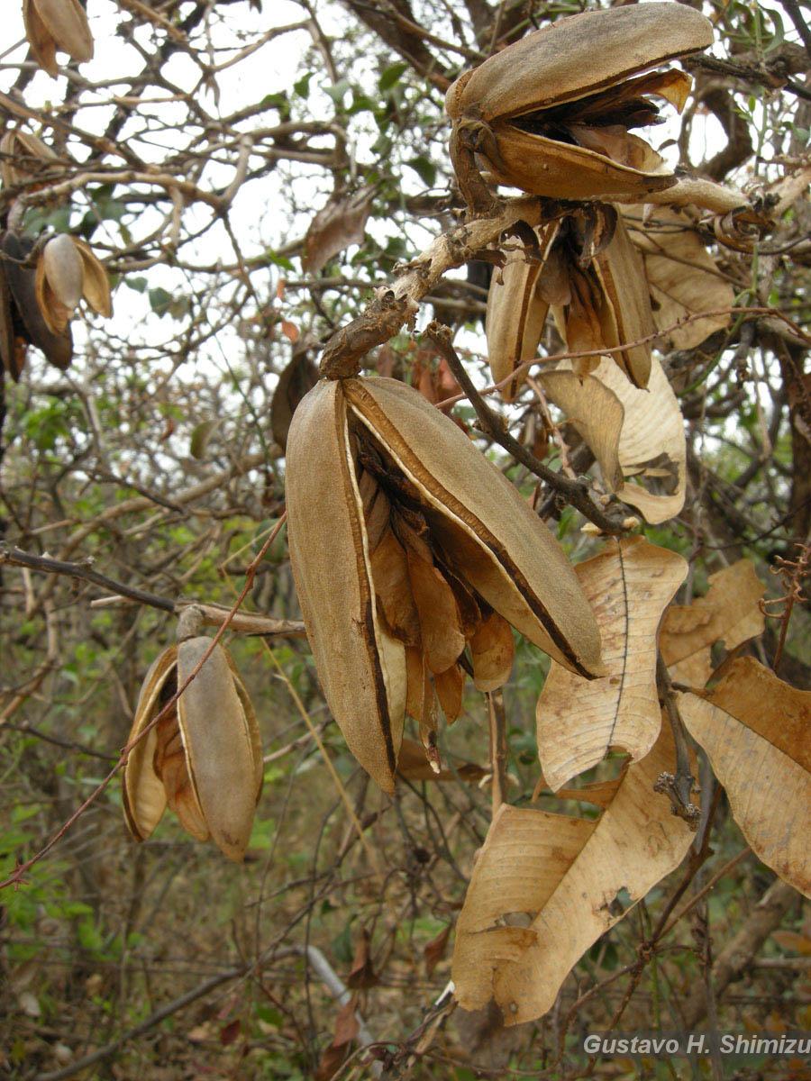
(1) What's the depth of pixel (489,82) in this frame? Report lengths in centimetres.
Solution: 30.9
(2) Is the open woody capsule @ (415,566) more remote from the camera than the dried brown leaf @ (559,888)? (yes/no)
Solution: No.
(3) Tell me if pixel (167,751) is nearer to the camera than 74 centimeters. (yes/no)
Solution: Yes.
(4) Which lies at the greater depth: pixel (678,228) or pixel (604,404)?
Solution: pixel (678,228)
(5) Give the 3D distance separating the open woody capsule @ (415,566) and pixel (604,404). Report lengths in centimetres.
Solution: 11.4
(6) In the actual world, the dried brown leaf @ (559,888) is how far from pixel (489,82)? Report lengths in centimetres.
Solution: 21.9
